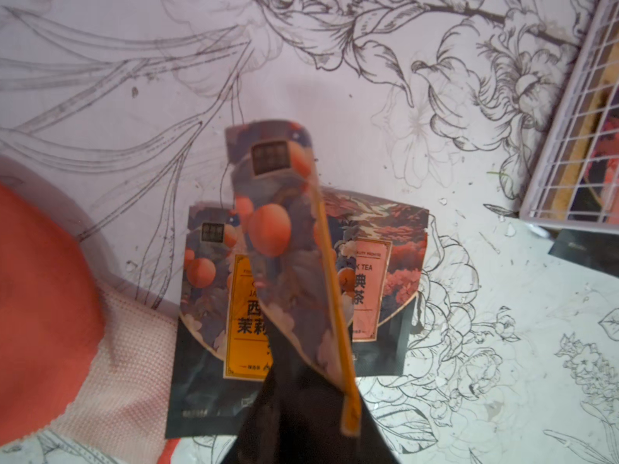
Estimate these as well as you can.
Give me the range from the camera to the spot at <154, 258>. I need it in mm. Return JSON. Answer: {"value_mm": 119}
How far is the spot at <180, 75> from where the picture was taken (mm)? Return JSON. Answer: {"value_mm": 113}
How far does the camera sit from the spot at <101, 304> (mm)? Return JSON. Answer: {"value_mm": 111}
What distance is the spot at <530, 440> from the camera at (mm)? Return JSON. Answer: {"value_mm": 169}
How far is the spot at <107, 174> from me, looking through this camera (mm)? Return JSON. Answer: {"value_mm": 112}
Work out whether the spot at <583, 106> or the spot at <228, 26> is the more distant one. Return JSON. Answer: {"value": "spot at <583, 106>"}
